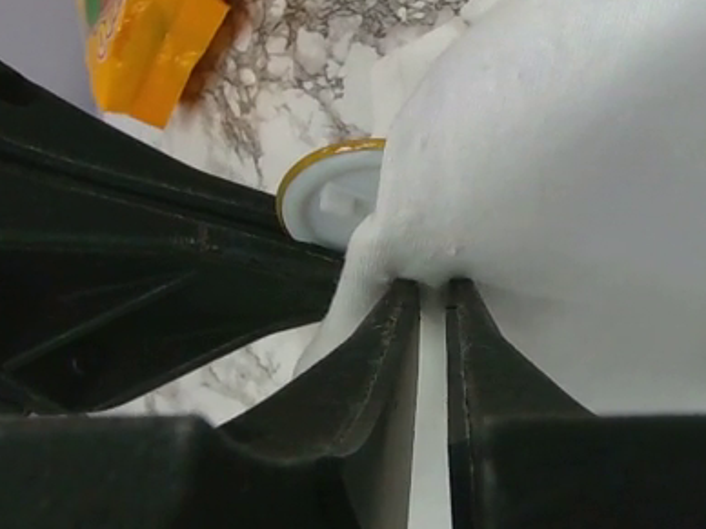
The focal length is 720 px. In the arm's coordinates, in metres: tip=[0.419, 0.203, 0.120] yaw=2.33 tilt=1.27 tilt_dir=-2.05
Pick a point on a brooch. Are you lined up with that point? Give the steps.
Brooch: pixel (324, 189)
Where the gripper would land, going straight down: (631, 316)
Gap right in the picture ~ 0.000 m
Gap up in the picture ~ 0.018 m
Picture right, in the arm's axes = (cos(yaw), sin(yaw)) = (cos(2.33), sin(2.33)) = (-0.688, 0.725)
Picture up, in the arm's axes = (-sin(yaw), cos(yaw)) = (-0.725, -0.688)
Move = gap right * picture right + gap up * picture up = 0.000 * (-0.688, 0.725) + 0.018 * (-0.725, -0.688) = (-0.013, -0.012) m
New position = tip + move = (0.419, 0.203) + (-0.013, -0.012) = (0.406, 0.191) m
Distance to move = sqrt((-0.013)**2 + (-0.012)**2) = 0.018 m
Lined up (within 0.02 m)? 0.018 < 0.02, so yes
